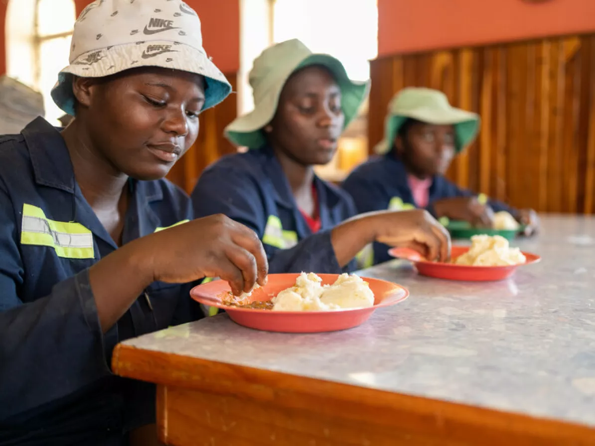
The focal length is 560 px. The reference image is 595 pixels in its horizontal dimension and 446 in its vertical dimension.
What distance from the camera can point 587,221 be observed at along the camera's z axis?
3.03m

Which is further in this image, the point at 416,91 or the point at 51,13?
the point at 416,91

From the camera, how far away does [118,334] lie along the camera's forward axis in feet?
3.59

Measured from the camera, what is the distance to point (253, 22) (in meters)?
3.75

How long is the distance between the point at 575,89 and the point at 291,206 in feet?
11.9

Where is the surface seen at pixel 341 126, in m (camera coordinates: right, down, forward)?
(0.15, -0.32, 1.89)

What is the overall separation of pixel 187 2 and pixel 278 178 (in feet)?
2.16

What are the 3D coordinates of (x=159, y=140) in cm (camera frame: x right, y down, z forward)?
(-26, -16, 107)

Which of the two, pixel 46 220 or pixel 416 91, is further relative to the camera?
pixel 416 91

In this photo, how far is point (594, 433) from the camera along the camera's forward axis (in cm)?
52

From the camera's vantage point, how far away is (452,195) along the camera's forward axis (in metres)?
3.12

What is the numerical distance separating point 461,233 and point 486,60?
2988 mm

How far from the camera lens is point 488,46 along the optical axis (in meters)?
4.73

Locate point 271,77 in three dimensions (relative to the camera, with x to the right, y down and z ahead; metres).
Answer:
(-0.08, -0.46, 1.81)

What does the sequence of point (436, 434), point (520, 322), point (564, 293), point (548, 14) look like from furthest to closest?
1. point (548, 14)
2. point (564, 293)
3. point (520, 322)
4. point (436, 434)

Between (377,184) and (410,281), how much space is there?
142cm

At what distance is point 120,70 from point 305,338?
59 cm

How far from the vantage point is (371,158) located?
3.09 meters

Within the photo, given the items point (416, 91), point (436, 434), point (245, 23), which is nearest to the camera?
point (436, 434)

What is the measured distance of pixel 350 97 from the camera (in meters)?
2.10

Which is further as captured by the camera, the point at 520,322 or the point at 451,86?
the point at 451,86

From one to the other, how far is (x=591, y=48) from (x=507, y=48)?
0.63m

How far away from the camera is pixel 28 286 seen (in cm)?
99
